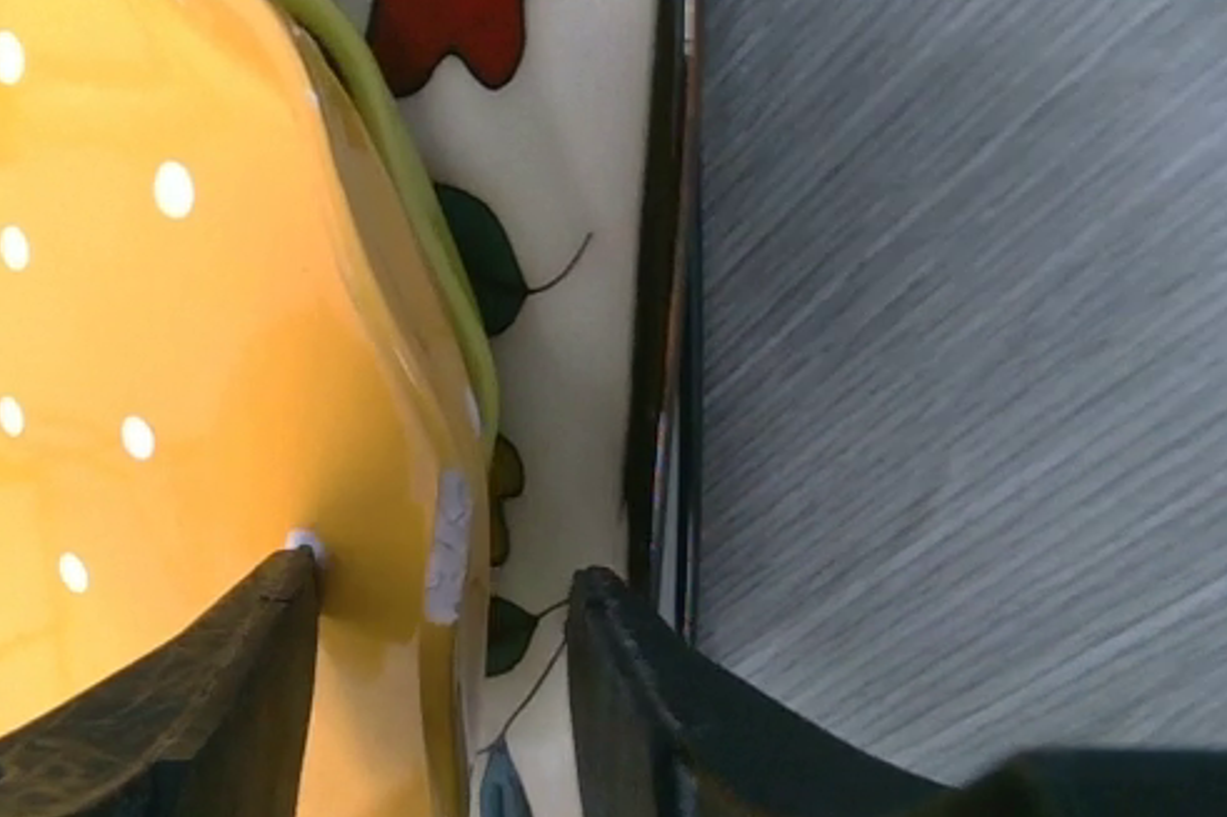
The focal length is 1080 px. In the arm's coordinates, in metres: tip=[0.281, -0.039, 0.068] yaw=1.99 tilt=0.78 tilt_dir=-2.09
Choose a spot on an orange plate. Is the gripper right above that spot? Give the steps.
Orange plate: at (53, 343)
Where the gripper would land: (439, 587)
Error right in the image: about -0.073 m
Error up in the image: about 0.028 m
Image right, in the arm's axes = (cos(yaw), sin(yaw)) = (cos(1.99), sin(1.99)) = (-0.407, 0.913)
Image up, in the arm's axes = (-sin(yaw), cos(yaw)) = (-0.913, -0.407)
Move = error right * image right + error up * image up = -0.073 * (-0.407, 0.913) + 0.028 * (-0.913, -0.407) = (0.004, -0.078) m
Goal = tip + move = (0.281, -0.039) + (0.004, -0.078) = (0.285, -0.117) m
Distance to move = sqrt(0.004^2 + (-0.078)^2) = 0.078 m
Lined up (within 0.02 m)? 0.078 >= 0.02, so no
